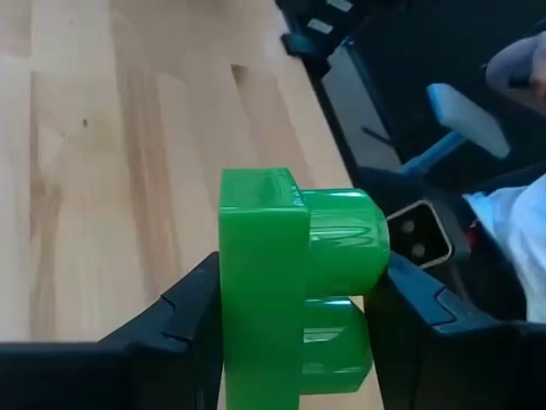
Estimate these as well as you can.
Between the point at (49,114) and the point at (339,68), the more distant from the lens is the point at (339,68).
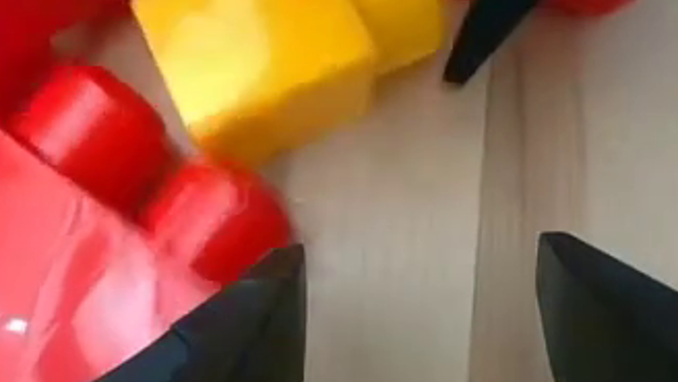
Between the point at (251,42) and the point at (621,100), the more distant from the lens is the point at (621,100).
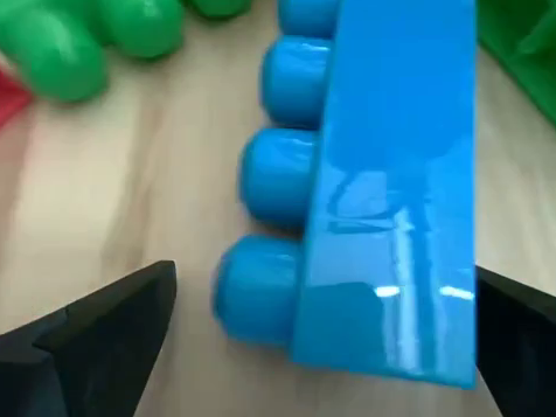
Between the point at (439,271) and the point at (144,261), the more distant from the lens is the point at (144,261).
